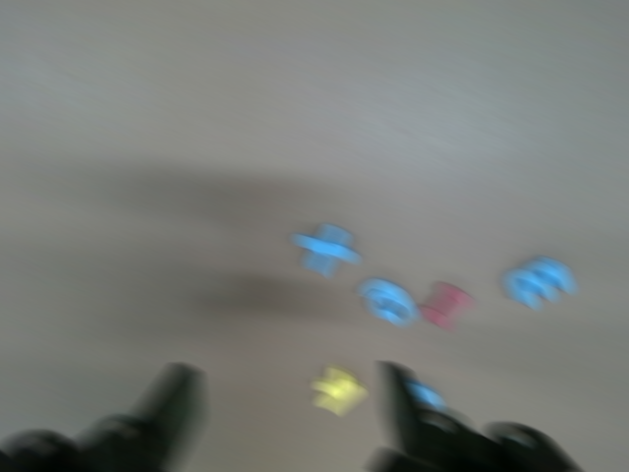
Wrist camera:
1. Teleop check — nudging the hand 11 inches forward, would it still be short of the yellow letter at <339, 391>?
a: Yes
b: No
b
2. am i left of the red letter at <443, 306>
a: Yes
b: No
a
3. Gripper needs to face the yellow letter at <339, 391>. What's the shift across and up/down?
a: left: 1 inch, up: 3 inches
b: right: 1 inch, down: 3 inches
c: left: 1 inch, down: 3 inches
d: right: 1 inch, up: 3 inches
b
